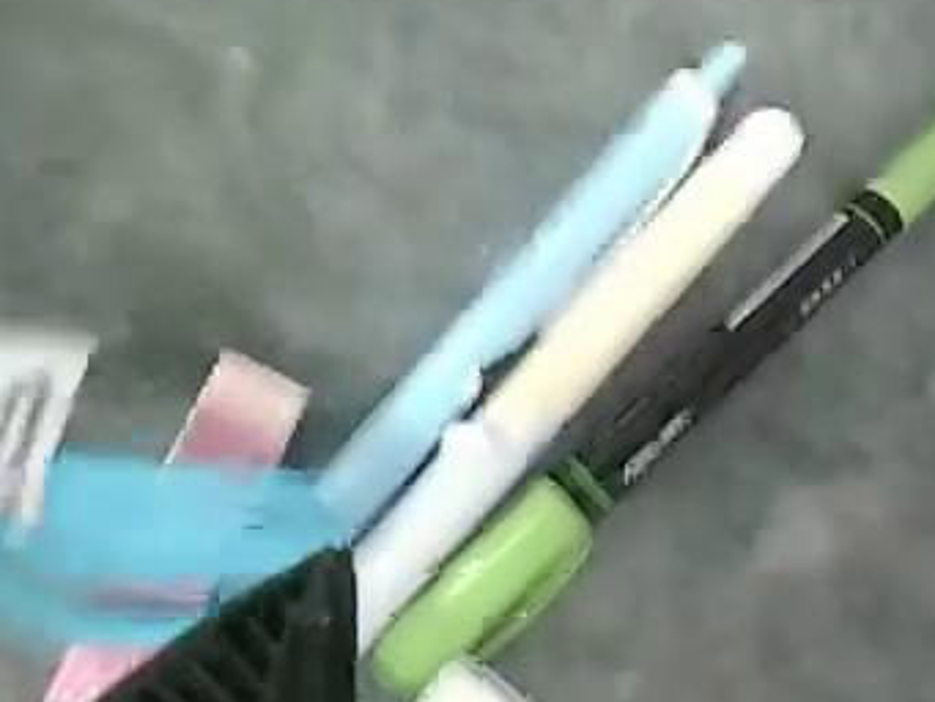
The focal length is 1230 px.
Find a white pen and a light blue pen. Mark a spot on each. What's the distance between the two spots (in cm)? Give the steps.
White pen: pixel (483, 453), depth ~ 20.4 cm
Light blue pen: pixel (648, 157), depth ~ 21.0 cm
Offset in the image plane ~ 5.7 cm
Depth offset = 21.0 - 20.4 = 0.6 cm
Straight-line distance = sqrt(offset in the image plane**2 + depth offset**2) = sqrt(5.7**2 + 0.6**2) = 5.7 cm
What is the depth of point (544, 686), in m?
0.21
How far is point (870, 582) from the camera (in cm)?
21.8
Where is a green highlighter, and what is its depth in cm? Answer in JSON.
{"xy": [527, 555], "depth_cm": 20.4}
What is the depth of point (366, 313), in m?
0.21
